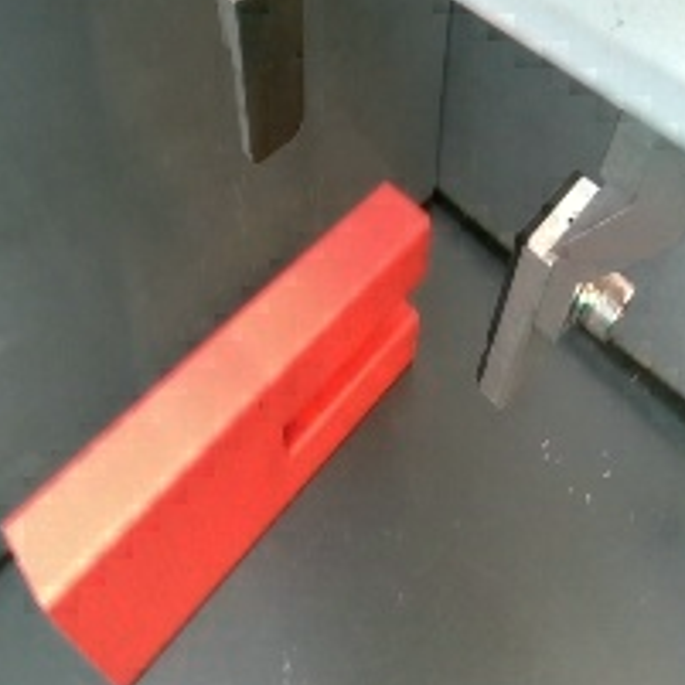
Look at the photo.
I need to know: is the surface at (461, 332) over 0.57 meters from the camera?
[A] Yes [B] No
B

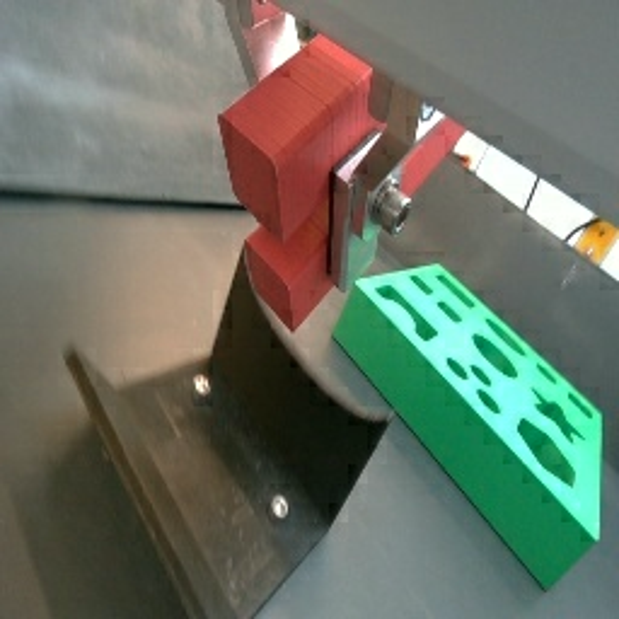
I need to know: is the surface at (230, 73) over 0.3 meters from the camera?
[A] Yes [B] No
A

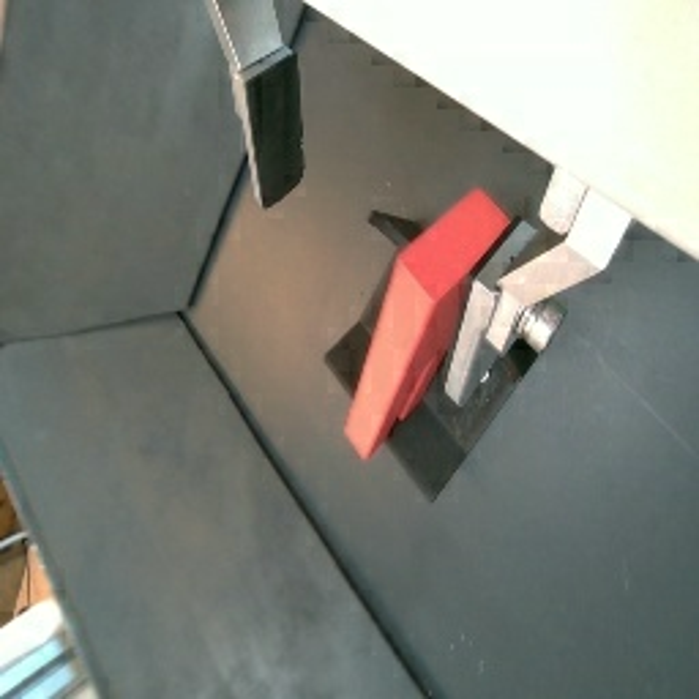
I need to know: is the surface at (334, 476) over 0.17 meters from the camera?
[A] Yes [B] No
A

